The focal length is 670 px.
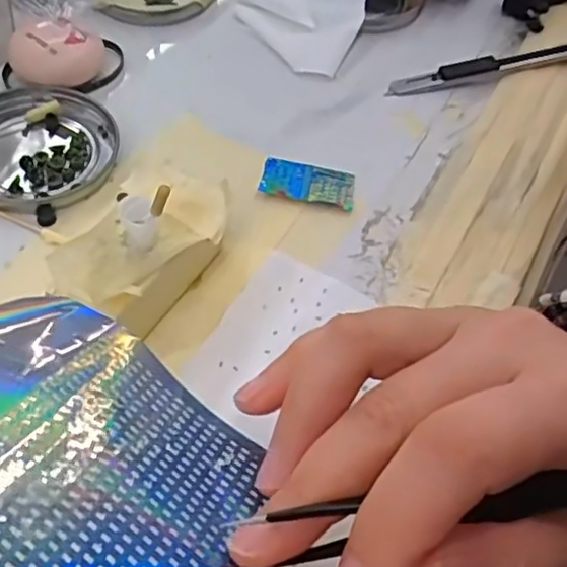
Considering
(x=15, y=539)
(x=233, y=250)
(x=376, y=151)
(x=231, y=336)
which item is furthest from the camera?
(x=376, y=151)

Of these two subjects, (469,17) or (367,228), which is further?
(469,17)

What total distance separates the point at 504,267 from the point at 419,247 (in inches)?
1.52

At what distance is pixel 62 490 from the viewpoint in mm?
153

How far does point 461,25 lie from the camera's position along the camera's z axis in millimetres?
438

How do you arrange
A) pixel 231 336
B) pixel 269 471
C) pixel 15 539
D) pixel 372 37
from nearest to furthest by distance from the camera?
pixel 15 539 < pixel 269 471 < pixel 231 336 < pixel 372 37

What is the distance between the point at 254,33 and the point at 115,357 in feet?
0.870

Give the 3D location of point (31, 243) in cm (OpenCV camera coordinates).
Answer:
(-11.1, -1.8, 28.7)

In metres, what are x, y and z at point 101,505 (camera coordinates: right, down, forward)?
(-0.043, 0.053, 0.156)

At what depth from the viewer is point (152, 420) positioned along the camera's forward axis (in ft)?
0.601

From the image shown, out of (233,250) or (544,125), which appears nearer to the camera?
(233,250)

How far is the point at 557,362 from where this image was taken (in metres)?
0.168

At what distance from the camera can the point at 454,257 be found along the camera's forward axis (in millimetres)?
316

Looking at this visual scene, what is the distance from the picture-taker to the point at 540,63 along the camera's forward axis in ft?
1.297

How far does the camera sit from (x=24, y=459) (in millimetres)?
153

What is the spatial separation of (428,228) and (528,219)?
0.050m

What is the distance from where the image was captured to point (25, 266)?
0.921 feet

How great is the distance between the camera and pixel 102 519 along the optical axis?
6.04 inches

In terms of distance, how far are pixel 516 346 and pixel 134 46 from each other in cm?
28.7

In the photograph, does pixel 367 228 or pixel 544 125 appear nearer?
pixel 367 228

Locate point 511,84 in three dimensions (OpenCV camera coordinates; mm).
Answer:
(126, -111, 387)

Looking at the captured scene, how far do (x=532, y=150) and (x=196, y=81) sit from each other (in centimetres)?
18.0

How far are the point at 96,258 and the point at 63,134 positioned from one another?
113 millimetres
